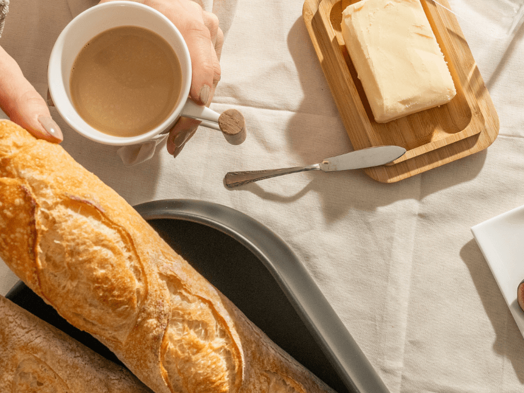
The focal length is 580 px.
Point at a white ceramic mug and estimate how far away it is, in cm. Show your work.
Pixel: (96, 27)
Edges: (55, 42), (218, 114)
Size in the image = √((218 − 55)² + (114 − 42)²) = 178 px
Real size ≈ 12.0 cm
Depth = focal length × real size / size in the image = 580 × 12.0 / 178 = 39.1 cm
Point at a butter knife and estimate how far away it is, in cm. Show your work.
Pixel: (325, 165)
Edges: (223, 180), (404, 151)
Size in the image = √((404 − 223)² + (180 − 151)²) = 183 px
Real size ≈ 14.5 cm
Depth = focal length × real size / size in the image = 580 × 14.5 / 183 = 46.0 cm
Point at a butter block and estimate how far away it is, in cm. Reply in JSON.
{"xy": [396, 54], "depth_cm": 45.1}
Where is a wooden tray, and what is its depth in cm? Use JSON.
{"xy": [414, 128], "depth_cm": 47.1}
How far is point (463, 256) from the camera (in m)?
0.465
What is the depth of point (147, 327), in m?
0.373
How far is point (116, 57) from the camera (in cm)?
40.8
